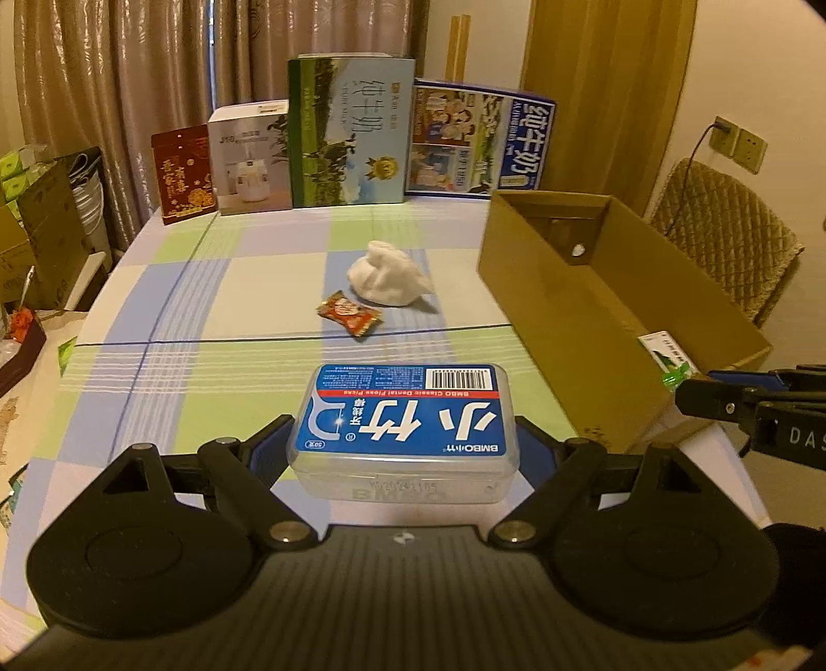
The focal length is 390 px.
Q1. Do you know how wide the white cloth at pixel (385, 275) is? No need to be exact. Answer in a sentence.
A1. Width-wise, the white cloth at pixel (385, 275) comes in at 8 cm.

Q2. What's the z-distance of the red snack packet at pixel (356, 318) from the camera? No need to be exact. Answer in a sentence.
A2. From where the picture was taken, the red snack packet at pixel (356, 318) is about 41 cm away.

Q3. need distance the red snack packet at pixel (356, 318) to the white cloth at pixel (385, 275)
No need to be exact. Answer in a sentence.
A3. distance from the red snack packet at pixel (356, 318) to the white cloth at pixel (385, 275) is roughly 6 cm

